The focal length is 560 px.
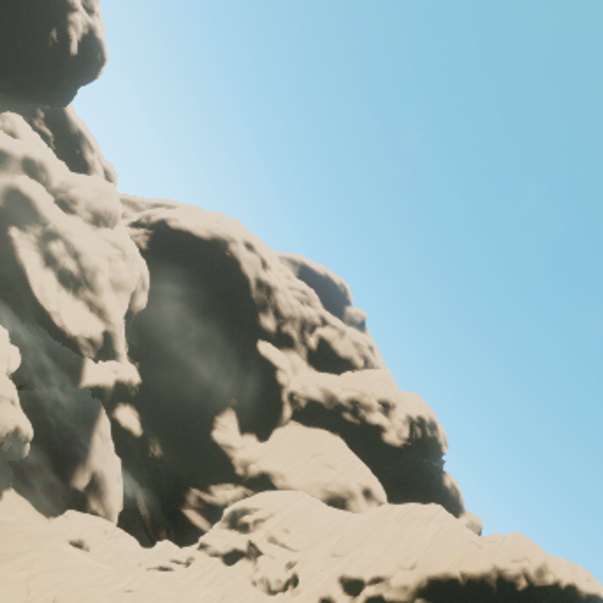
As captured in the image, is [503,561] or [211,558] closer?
[503,561]

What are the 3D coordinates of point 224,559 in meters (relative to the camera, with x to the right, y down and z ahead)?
(-7.58, 27.59, 61.96)

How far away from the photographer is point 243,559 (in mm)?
59278

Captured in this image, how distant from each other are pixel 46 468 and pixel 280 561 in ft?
117

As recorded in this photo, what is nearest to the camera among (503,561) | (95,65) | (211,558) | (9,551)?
(503,561)

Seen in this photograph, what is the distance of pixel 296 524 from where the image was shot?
61064 mm

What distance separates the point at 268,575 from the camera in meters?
53.9

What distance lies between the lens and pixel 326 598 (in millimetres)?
47239

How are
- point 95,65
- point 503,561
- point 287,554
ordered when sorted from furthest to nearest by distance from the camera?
point 95,65
point 287,554
point 503,561

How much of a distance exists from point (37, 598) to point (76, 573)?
16.2 feet

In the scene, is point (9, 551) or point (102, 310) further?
point (102, 310)

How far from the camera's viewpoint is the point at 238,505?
67539 millimetres

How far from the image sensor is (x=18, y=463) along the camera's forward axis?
73.5 meters

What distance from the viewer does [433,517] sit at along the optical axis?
66310 millimetres

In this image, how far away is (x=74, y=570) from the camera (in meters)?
49.8

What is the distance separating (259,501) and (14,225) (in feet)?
166

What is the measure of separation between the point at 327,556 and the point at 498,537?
62.5ft

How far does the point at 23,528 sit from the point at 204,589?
1648 cm

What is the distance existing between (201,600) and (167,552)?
909 inches

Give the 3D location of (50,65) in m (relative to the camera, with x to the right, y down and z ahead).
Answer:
(-24.45, -23.75, 61.82)

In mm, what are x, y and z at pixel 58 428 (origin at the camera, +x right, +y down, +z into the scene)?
(-30717, 16635, 79927)

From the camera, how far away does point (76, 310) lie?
80.3m

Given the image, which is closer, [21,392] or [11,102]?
[11,102]
